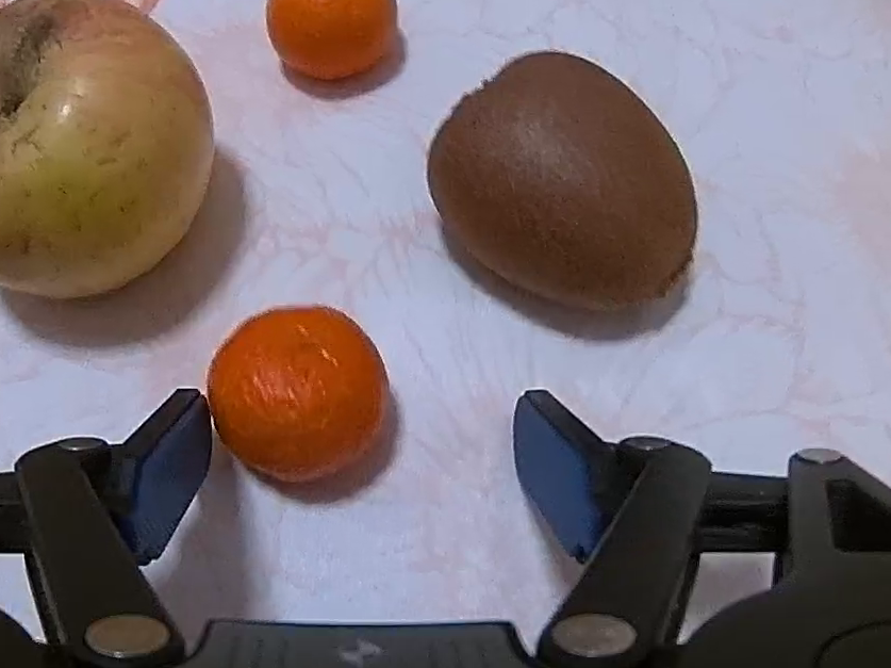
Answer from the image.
Tell which is farther away: the brown kiwi at pixel <561, 184> or the mandarin at pixel <331, 16>. Answer in JSON.
Answer: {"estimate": "mandarin"}
Give the depth of the big orange at pixel <295, 387> relative to the camera. I need it in inches. Round it. Answer in JSON.
Answer: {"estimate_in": 6}
Does a 3.1 in opening suffice to grasp the brown kiwi at pixel <561, 184> across its width? Answer in JSON.
Answer: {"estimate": true}
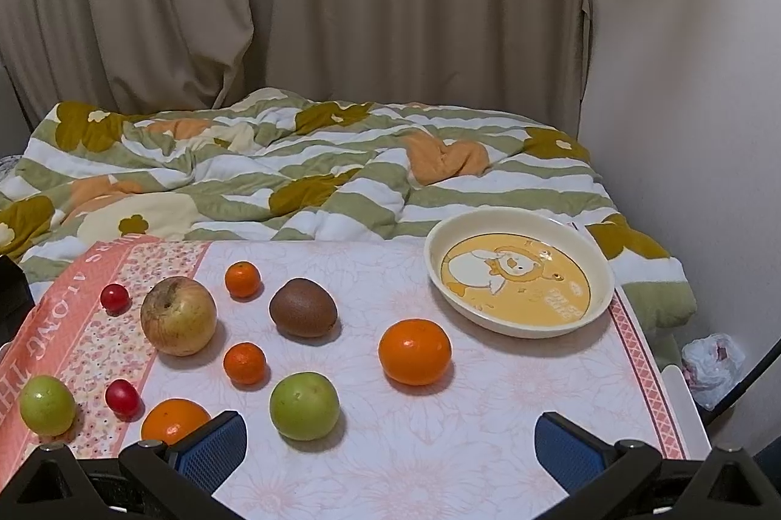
Tell which is farther away: the bowl at pixel <520, 273> or the orange at pixel <416, 347>. Answer in JSON.
Answer: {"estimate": "bowl"}
Give the depth of the smooth green fruit at pixel <305, 405> relative to the camera. I need it in inches. Round it. Answer in JSON.
Answer: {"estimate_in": 12}
Does a 1 in opening suffice to grasp the orange at pixel <416, 347> across its width? Answer in JSON.
Answer: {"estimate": false}
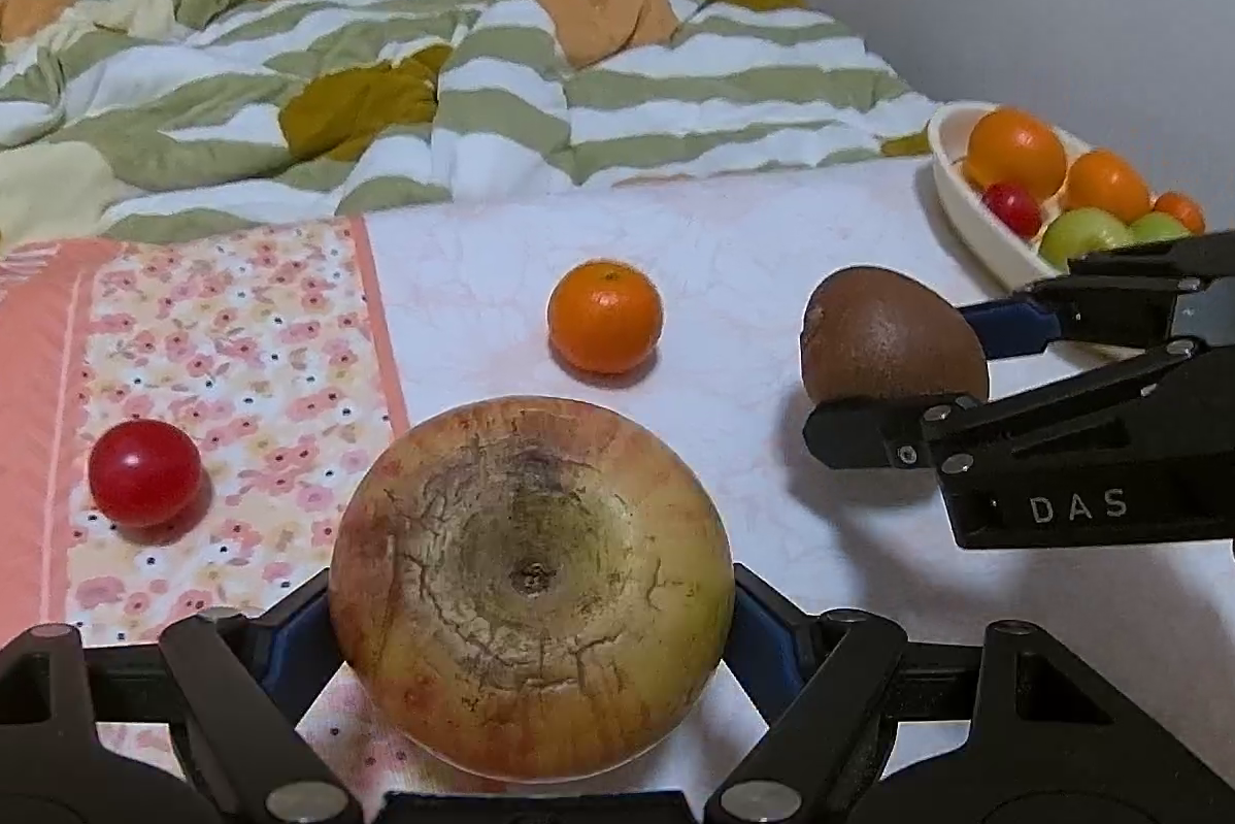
Tell which is farther away: the red cherry tomato at pixel <143, 462> or the apple at pixel <1082, 229>. Answer in JSON.
Answer: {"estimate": "apple"}
Give the depth of the small orange fruit at pixel <601, 308> relative to the camera. I need it in inches. Round it. Answer in JSON.
Answer: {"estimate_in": 9}
Does a 1 in opening suffice to grasp the small orange fruit at pixel <601, 308> across its width? Answer in JSON.
Answer: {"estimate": false}
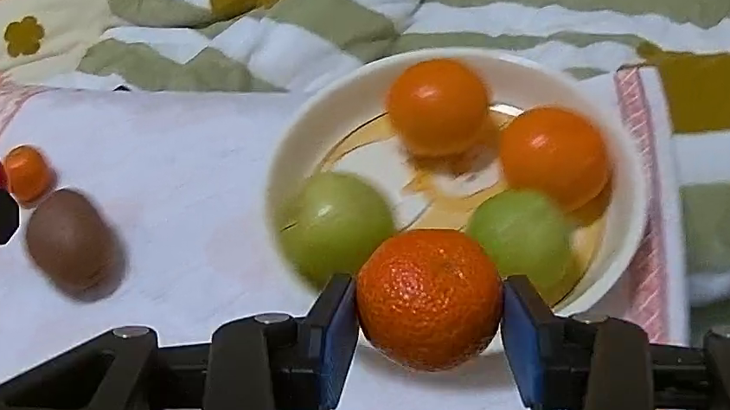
Tell which is farther away: the big orange at pixel <427, 285> or the cream oval bowl at pixel <519, 82>. Answer in JSON.
Answer: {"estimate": "cream oval bowl"}
Does a 0.76 in opening suffice to grasp the big orange at pixel <427, 285> across its width? Answer in JSON.
Answer: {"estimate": false}
